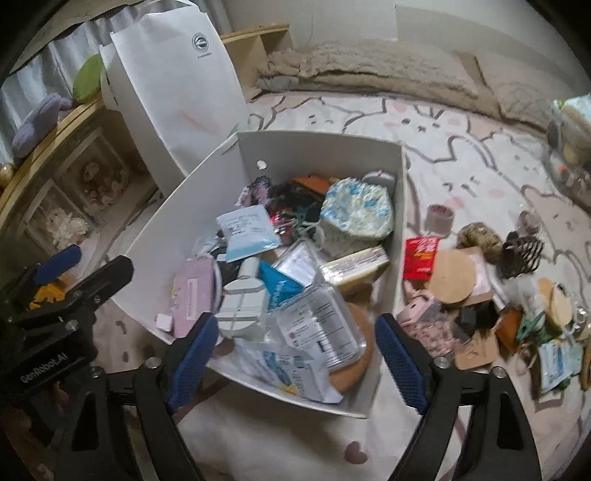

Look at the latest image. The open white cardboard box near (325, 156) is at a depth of 0.315m.
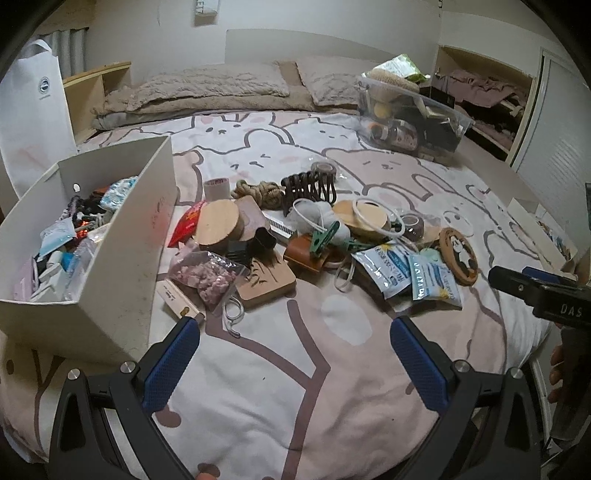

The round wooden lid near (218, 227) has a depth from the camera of 0.255m.
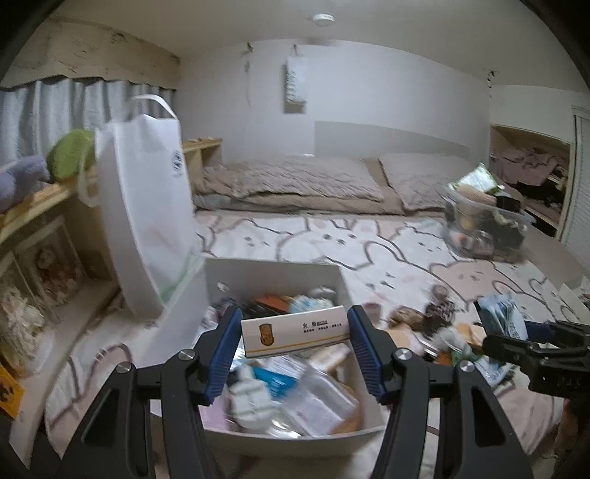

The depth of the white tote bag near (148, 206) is 0.329m.
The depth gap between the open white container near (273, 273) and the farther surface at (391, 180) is 0.640m.
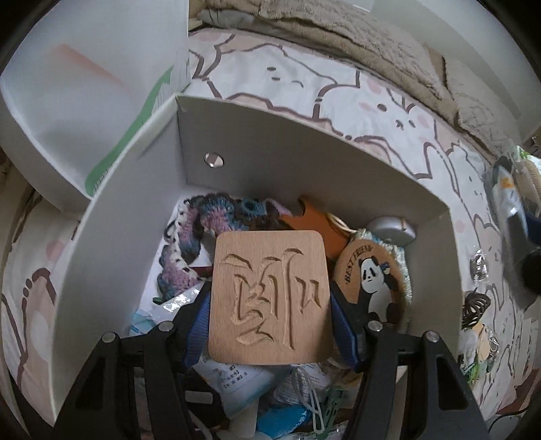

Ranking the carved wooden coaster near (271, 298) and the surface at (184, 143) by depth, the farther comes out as the surface at (184, 143).
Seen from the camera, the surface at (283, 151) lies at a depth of 0.153m.
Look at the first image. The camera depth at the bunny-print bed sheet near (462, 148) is 0.390m.
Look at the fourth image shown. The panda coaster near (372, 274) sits 0.151m from the camera.
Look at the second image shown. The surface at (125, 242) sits 0.158m from the camera.
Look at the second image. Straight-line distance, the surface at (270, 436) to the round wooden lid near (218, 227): 0.223m.
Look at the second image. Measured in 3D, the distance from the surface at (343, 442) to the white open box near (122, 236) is 0.251m.
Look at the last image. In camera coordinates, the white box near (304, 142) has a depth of 0.141m.
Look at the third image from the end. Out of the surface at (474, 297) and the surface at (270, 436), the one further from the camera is the surface at (474, 297).
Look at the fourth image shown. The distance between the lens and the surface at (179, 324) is 0.076m.
